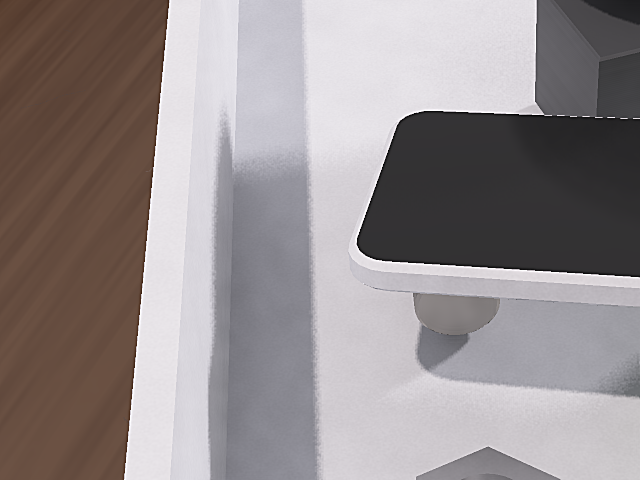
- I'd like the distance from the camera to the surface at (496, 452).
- 338 millimetres
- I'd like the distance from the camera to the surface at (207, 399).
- 336 millimetres
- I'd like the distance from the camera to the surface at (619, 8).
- 424 millimetres
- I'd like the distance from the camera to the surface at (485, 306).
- 384 millimetres
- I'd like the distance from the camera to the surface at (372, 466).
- 360 millimetres
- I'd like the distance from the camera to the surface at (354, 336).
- 394 millimetres
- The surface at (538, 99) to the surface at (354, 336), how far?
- 113 millimetres
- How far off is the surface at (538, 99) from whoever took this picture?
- 463 millimetres
